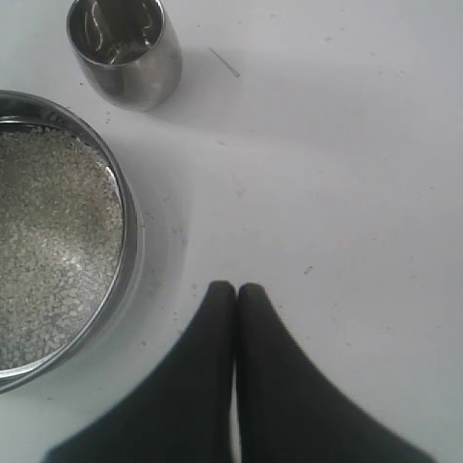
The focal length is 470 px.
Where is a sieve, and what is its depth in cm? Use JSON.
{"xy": [130, 241], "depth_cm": 35.8}
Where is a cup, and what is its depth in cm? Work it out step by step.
Location: (121, 43)
Edge pixels: (76, 55), (181, 55)
Apparent size = 181 - 76 = 105 px
Physical size ≈ 8.5 cm
Distance = focal length × physical size / apparent size = 470 × 8.5 / 105 = 38.0 cm
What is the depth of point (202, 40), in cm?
43.8
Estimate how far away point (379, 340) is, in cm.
35.3
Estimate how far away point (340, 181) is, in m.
0.39
